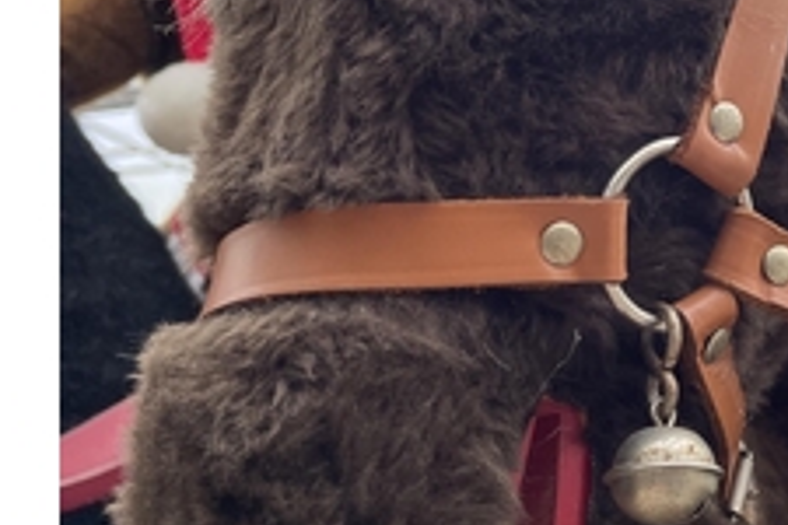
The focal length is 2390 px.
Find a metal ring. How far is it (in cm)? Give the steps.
Location: (614, 194)
Edge pixels: (642, 327), (656, 141)
Size in pixels = √((656 − 642)² + (327 − 141)²) = 187 px
Physical size ≈ 4.9 cm
Distance = focal length × physical size / size in pixels = 2390 × 4.9 / 187 = 62.6 cm
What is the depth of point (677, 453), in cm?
61.2
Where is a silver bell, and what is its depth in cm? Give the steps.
Location: (663, 477)
Edge pixels: (604, 481), (723, 470)
Size in pixels = √((723 − 604)² + (481 − 470)²) = 120 px
Physical size ≈ 3.1 cm
Distance = focal length × physical size / size in pixels = 2390 × 3.1 / 120 = 61.7 cm
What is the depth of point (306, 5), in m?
0.632
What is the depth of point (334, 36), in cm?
62.2
